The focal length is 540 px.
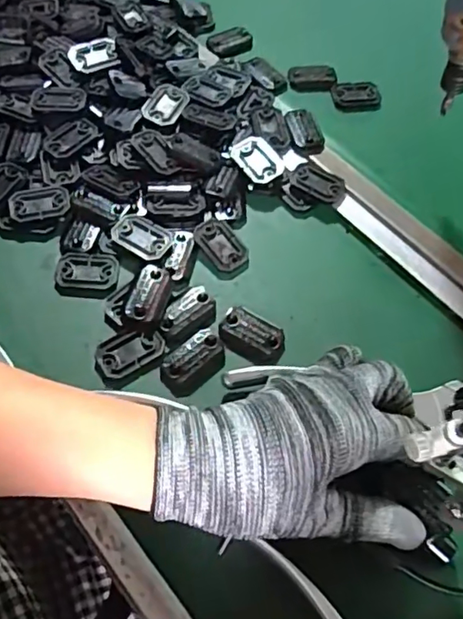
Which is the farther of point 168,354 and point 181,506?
point 168,354

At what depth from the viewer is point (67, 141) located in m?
0.414

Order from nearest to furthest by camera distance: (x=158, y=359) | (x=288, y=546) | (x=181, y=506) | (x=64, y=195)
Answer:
(x=181, y=506) < (x=288, y=546) < (x=158, y=359) < (x=64, y=195)

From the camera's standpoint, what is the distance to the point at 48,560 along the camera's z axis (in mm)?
412

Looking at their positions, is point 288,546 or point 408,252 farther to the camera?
point 408,252

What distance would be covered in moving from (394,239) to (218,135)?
15.7 centimetres

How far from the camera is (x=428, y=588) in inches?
11.28

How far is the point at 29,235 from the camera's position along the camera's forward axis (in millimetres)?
387

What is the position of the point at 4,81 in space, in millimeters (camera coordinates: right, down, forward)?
(-185, -186, 440)

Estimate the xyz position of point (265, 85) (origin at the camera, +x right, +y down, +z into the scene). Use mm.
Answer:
(30, -193, 466)

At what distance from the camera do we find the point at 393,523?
0.261 m

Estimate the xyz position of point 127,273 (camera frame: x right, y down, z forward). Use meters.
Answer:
(-0.072, -0.025, 0.374)

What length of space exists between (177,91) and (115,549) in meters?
0.335

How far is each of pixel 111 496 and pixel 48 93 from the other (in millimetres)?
325

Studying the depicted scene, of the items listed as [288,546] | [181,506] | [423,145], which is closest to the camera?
[181,506]

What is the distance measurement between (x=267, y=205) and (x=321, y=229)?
1.74 inches

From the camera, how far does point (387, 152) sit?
1.464ft

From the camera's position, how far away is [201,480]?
243 millimetres

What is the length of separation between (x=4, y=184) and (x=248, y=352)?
219mm

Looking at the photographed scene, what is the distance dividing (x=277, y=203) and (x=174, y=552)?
251 mm

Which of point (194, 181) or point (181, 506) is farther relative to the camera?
point (194, 181)

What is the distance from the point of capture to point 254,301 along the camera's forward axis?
374 millimetres

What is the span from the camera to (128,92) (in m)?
0.428
